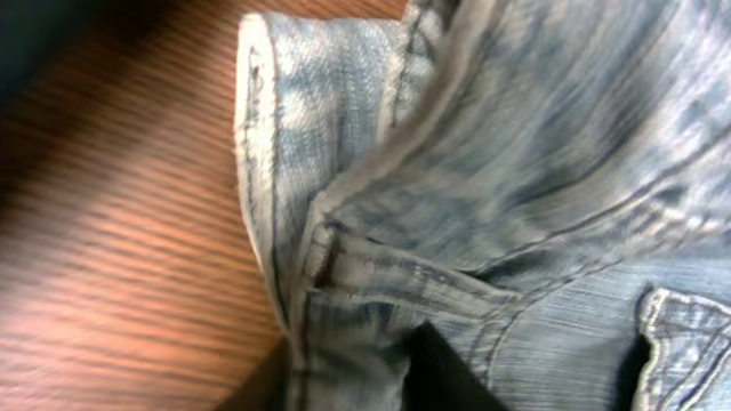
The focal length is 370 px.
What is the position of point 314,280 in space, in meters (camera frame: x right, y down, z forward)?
(-0.013, 0.018, 0.090)

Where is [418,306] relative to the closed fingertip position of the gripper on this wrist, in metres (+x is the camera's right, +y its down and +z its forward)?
(0.015, -0.007, 0.005)

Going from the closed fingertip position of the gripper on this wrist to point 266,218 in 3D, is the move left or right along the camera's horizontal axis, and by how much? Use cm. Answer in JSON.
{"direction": "left", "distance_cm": 2.2}

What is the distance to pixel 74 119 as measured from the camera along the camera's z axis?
7.4 centimetres

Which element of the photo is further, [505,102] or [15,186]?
[505,102]

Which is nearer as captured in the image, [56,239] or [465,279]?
[56,239]

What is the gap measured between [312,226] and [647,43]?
0.116 meters

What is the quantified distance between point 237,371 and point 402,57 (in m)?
0.090

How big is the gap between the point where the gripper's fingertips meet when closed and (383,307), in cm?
0.9

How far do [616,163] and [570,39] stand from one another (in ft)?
0.144

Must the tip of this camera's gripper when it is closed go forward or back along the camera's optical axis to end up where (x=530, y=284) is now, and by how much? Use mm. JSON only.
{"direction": "forward", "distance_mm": 20}

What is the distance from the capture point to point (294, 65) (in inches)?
3.20

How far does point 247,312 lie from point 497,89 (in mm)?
87

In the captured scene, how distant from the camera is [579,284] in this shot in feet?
0.408

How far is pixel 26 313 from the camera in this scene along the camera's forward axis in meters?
0.078

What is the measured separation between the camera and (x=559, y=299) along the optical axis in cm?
12.2

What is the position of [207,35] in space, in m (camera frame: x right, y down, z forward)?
(-0.035, -0.037, 0.080)

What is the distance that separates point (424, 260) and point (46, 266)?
8.6 centimetres

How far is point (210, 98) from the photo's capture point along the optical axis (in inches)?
3.24

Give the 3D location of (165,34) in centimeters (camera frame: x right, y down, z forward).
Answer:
(-4.2, -3.6, 7.7)

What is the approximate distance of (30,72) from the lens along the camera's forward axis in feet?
0.232

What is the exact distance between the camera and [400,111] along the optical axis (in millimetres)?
91

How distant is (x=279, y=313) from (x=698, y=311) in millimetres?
165

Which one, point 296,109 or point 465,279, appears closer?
point 296,109

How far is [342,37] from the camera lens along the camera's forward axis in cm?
8.4
